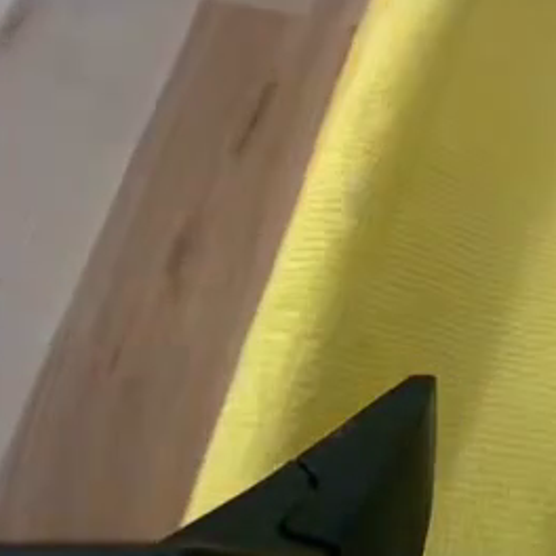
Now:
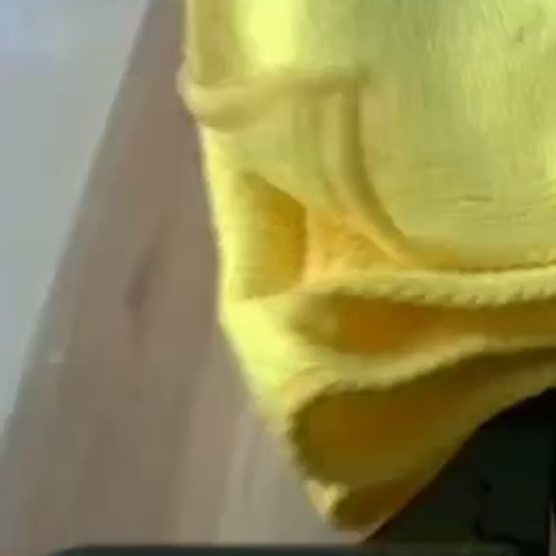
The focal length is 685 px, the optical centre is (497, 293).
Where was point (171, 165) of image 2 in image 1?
[211, 157]
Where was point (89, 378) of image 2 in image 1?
[125, 336]
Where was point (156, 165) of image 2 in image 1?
[197, 156]
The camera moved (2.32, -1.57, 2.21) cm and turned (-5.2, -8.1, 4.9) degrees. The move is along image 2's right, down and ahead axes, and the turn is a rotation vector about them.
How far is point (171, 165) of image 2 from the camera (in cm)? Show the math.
In image 1: (211, 157)
Lens distortion: small
Corrected for the turn = (211, 157) rotated by (5.2, 8.1, -4.9) degrees = (302, 120)
Parallax in x = 302 - 171 = 131 px
Pixels from centre = 302 - 497 = -195 px
Depth = (focal length × move right - pixels from centre × move ahead) / parallax = (685 × 2.32 - (-195) × 2.21) / 131 = (1589.2 - (-430.95)) / 131 = 2020.15 / 131 = 15.4 cm
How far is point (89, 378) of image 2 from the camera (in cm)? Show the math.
In image 1: (125, 336)
Lens distortion: small
Corrected for the turn = (125, 336) rotated by (5.2, 8.1, -4.9) degrees = (245, 299)
Parallax in x = 245 - 89 = 156 px
Pixels from centre = 245 - 497 = -252 px
Depth = (focal length × move right - pixels from centre × move ahead) / parallax = (685 × 2.32 - (-252) × 2.21) / 156 = (1589.2 - (-556.92)) / 156 = 2146.12 / 156 = 13.8 cm
